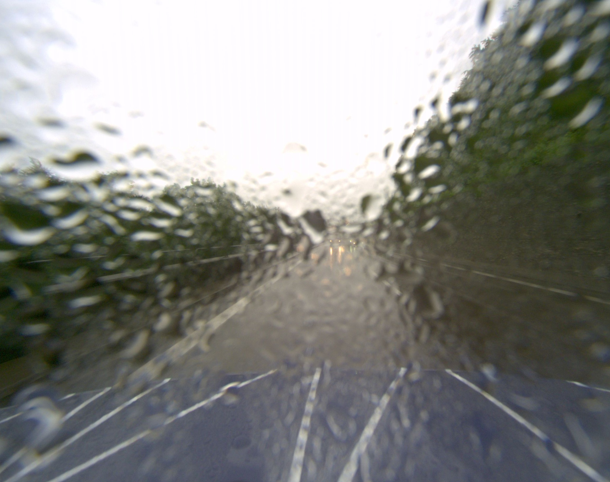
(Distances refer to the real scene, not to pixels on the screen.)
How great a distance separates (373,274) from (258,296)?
18.4ft

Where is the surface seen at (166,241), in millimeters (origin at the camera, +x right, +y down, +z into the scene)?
(-14681, 66, 27732)

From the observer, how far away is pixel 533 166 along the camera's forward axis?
1052 cm

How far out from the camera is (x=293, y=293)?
25.4 feet

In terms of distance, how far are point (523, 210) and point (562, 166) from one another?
195 centimetres

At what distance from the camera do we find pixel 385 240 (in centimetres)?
3551

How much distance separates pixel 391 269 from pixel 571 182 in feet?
23.2

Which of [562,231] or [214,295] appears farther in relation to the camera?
[562,231]

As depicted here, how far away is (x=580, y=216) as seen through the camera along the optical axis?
7.39m

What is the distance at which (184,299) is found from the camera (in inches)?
257

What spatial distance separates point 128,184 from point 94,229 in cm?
368

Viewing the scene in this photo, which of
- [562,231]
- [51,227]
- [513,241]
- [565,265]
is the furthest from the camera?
[51,227]

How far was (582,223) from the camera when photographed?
727cm

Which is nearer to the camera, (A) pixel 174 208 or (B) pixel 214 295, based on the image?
(B) pixel 214 295

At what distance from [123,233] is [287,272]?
61.7ft

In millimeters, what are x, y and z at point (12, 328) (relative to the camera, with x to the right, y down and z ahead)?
(-3377, 1012, 3120)

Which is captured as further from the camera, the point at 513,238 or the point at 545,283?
the point at 513,238

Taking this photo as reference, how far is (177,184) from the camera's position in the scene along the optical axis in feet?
107

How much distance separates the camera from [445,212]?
17.4 metres

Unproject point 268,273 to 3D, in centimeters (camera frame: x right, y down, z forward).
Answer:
(-165, 151, 1190)

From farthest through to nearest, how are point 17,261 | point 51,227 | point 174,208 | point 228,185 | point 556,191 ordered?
point 228,185 > point 174,208 > point 51,227 > point 17,261 > point 556,191

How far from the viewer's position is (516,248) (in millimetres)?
9749

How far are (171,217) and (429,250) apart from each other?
30104mm
